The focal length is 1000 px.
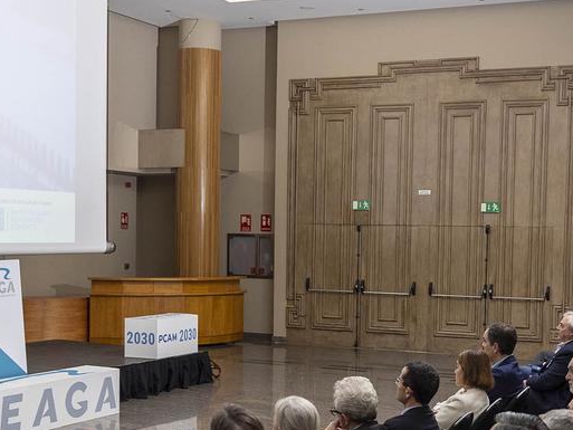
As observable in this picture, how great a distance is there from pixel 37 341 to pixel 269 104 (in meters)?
5.07

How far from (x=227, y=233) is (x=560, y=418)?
11.4 m

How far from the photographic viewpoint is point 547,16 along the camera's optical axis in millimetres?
12396

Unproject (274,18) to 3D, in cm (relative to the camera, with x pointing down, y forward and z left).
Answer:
(-265, 1383, 16)

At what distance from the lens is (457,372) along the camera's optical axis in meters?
5.01

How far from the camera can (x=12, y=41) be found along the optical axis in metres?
9.45

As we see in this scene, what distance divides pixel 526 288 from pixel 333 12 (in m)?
4.40

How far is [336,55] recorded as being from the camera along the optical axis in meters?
13.6

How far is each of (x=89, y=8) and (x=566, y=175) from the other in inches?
232

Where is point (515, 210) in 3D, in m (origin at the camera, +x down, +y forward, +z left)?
(-0.05, 12.44, -2.87)

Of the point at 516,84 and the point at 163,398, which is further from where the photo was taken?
the point at 516,84

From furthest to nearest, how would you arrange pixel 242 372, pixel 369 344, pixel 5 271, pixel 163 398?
pixel 369 344
pixel 242 372
pixel 163 398
pixel 5 271

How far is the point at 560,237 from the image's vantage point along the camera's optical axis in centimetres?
1215

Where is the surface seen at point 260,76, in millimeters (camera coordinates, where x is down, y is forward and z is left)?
(-1948, 14412, 357)

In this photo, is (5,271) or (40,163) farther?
(40,163)

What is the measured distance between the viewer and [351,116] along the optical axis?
44.2 feet

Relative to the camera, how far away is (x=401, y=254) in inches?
515

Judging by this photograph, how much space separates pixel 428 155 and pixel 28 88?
5449 mm

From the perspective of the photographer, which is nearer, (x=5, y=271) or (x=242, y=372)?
(x=5, y=271)

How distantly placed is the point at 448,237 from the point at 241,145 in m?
3.43

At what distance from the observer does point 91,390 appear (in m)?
7.70

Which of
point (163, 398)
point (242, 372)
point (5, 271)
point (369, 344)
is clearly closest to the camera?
point (5, 271)

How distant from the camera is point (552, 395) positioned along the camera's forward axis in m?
6.04
